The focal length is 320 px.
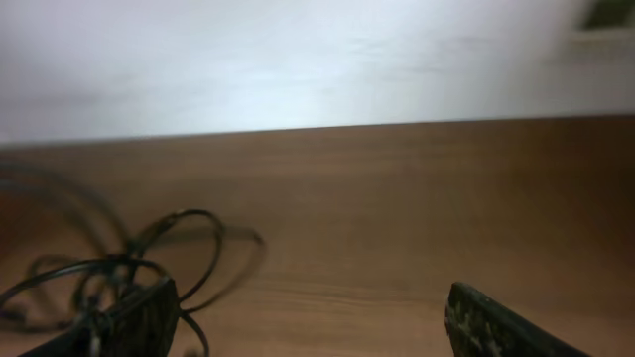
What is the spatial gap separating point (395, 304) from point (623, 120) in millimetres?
623

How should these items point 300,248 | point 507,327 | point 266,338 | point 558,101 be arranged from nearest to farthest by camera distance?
point 507,327, point 266,338, point 300,248, point 558,101

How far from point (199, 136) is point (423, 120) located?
0.547 metres

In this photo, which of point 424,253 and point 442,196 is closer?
point 424,253

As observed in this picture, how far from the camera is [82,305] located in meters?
0.551

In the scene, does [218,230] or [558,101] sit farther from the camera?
[558,101]

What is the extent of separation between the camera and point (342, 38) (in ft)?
1.987

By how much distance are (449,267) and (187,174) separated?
0.574 meters

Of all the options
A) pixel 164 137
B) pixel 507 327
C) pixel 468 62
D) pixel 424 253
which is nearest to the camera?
pixel 507 327

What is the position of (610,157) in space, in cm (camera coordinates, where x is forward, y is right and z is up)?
(60.2, 55.8, 3.9)

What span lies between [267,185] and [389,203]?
25.2cm

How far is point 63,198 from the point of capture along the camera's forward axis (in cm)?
73.9

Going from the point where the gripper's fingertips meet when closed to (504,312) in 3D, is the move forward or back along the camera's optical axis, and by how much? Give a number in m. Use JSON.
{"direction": "back", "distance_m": 0.022}

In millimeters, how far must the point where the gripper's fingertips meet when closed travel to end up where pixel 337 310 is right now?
430

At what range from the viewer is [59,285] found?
1.929 ft

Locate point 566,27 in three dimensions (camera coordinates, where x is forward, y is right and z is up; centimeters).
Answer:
(54.9, 43.3, 26.0)

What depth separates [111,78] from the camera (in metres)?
0.727

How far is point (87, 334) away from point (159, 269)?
584mm

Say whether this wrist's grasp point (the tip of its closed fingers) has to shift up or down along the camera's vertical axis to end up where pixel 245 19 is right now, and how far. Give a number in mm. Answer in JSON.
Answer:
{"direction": "up", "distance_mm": 329}

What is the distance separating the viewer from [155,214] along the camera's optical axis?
0.667m

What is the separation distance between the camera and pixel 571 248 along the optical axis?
0.500 meters

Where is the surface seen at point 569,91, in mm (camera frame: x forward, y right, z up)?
(643, 513, 174)

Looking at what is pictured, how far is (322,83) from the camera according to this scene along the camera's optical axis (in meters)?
0.685

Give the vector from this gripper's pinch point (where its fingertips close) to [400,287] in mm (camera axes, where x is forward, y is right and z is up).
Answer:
(405, 133, -135)

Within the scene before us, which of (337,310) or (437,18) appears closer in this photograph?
(337,310)

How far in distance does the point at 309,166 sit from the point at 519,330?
0.637 meters

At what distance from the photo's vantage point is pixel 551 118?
688mm
